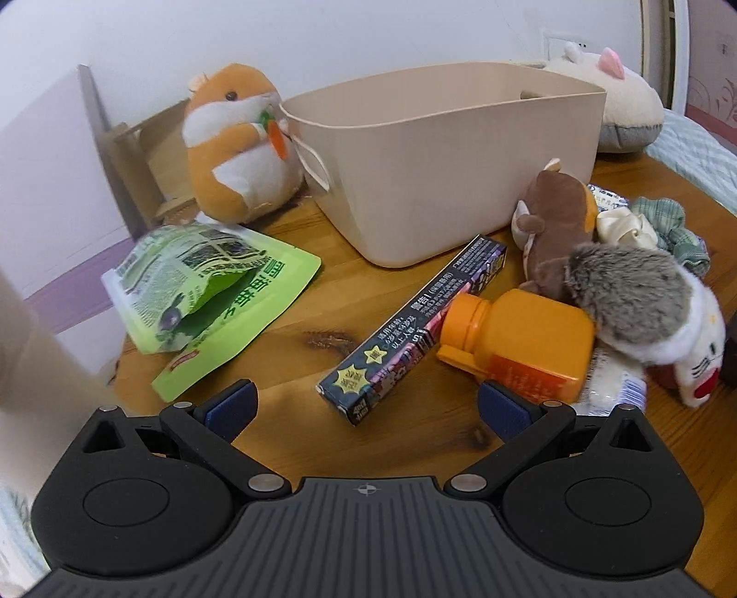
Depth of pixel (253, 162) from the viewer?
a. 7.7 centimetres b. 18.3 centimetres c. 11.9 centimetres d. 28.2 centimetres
d
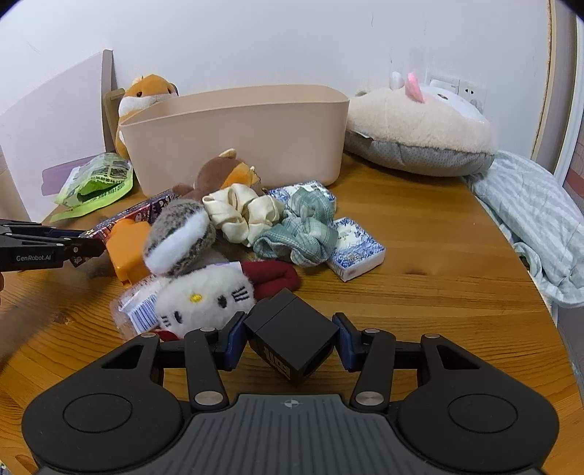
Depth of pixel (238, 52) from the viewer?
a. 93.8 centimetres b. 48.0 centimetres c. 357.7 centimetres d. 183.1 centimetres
b
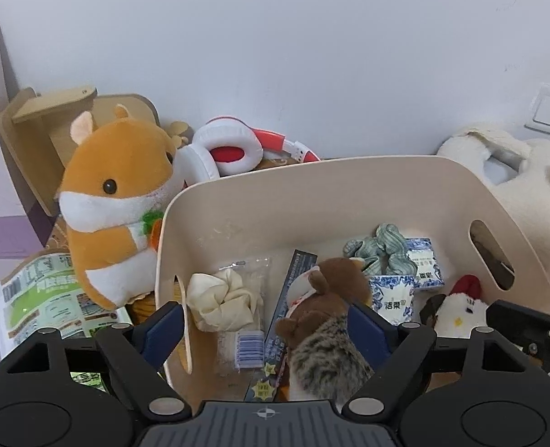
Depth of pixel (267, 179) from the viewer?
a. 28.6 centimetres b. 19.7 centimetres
a
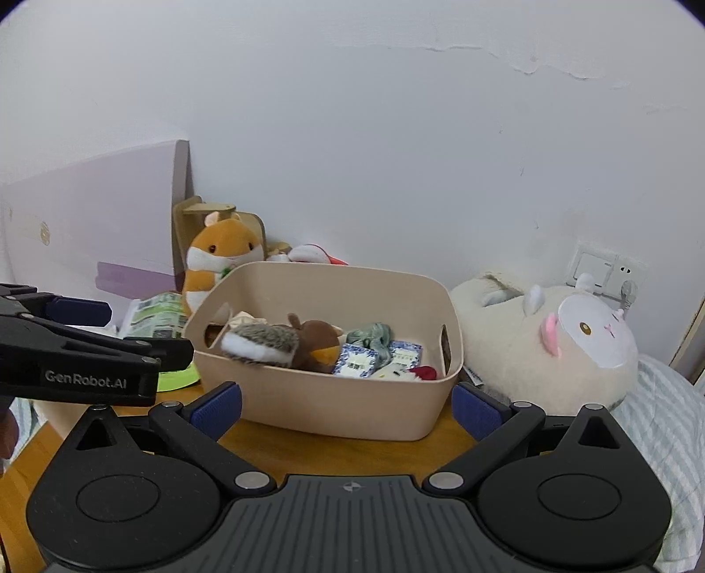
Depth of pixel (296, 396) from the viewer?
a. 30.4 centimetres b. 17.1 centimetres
a
